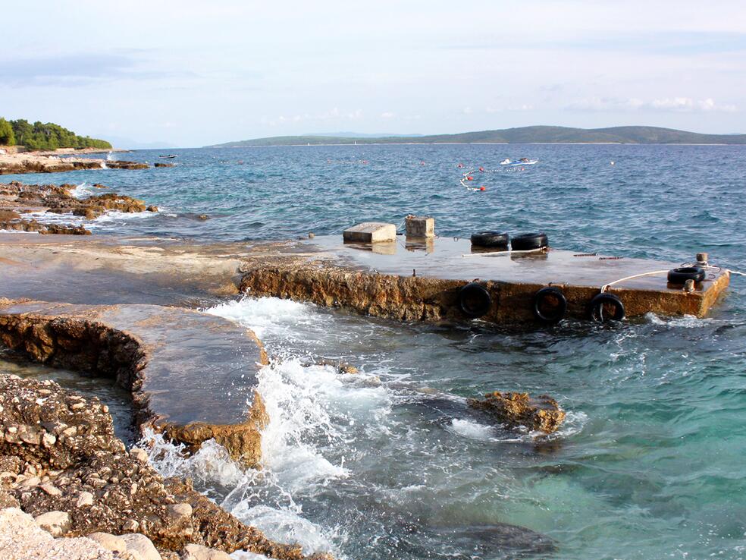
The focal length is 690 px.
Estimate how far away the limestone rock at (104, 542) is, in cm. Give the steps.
Opposite edges: (88, 537), (126, 546)
Real span ~ 25.7 cm
Apparent span = sqrt((126 - 88)**2 + (546 - 537)**2) = 39 px
Distance = focal length * real span / apparent span = 690 * 25.7 / 39 = 454.7 cm
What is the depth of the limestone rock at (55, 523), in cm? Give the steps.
Opposite edges: (35, 521), (71, 521)
Real span ~ 24.9 cm
Apparent span = 71 - 35 = 36 px
Distance = focal length * real span / apparent span = 690 * 24.9 / 36 = 477.2 cm
